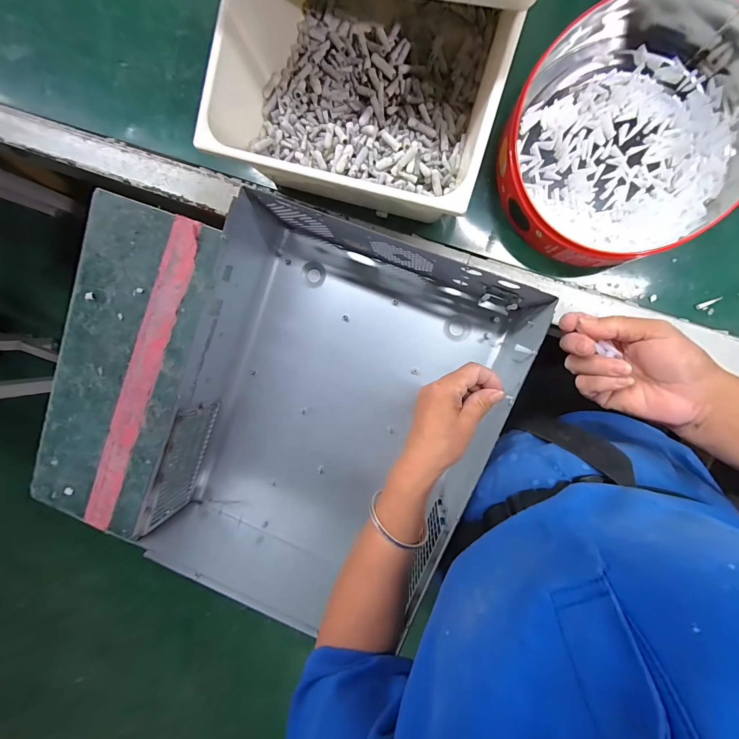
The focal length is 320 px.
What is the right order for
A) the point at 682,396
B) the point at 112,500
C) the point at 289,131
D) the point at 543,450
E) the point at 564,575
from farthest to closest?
the point at 112,500 > the point at 289,131 > the point at 543,450 > the point at 682,396 > the point at 564,575

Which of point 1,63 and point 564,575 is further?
point 1,63

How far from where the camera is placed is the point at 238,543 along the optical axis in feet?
1.482

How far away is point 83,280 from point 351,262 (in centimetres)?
38.3

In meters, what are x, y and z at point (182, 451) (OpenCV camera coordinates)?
(-0.228, 0.100, 0.387)

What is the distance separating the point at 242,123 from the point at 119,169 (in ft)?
0.690

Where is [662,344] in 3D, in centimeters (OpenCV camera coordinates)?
(21.9, -1.9, 23.6)

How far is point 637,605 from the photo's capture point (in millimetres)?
147

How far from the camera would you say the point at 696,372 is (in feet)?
0.750

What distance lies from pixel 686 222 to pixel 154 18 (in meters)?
0.702

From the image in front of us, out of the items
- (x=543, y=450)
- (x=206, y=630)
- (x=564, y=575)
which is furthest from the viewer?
(x=206, y=630)

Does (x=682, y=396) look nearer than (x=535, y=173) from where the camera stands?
Yes

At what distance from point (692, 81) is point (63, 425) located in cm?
92.1

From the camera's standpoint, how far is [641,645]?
0.138 metres

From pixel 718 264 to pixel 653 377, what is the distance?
258mm

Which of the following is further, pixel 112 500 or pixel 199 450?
pixel 112 500

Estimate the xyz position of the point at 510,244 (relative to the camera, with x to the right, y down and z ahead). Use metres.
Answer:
(0.181, -0.161, 0.407)

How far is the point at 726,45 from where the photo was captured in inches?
13.45

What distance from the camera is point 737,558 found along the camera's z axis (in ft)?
0.470

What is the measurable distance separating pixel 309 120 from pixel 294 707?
0.564 metres

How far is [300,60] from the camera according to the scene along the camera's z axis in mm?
376

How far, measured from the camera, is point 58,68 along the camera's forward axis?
1.403 ft

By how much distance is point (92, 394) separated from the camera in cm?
46.4
